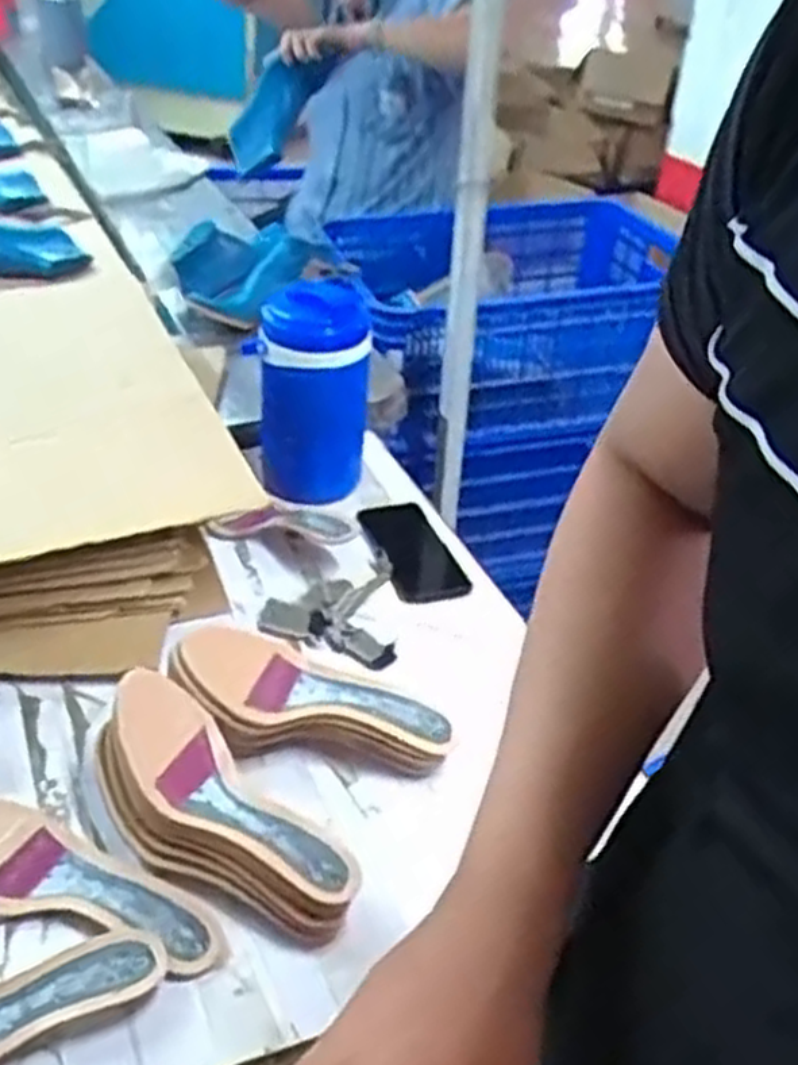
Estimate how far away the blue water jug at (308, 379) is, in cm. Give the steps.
Opposite edges: (315, 280), (315, 505)
Actual size: about 26.1 cm
Size in the image = 505 - 280 = 225 px
Focal length: about 1020 px
Distance = focal length * actual size / size in the image = 1020 * 26.1 / 225 = 118.3 cm
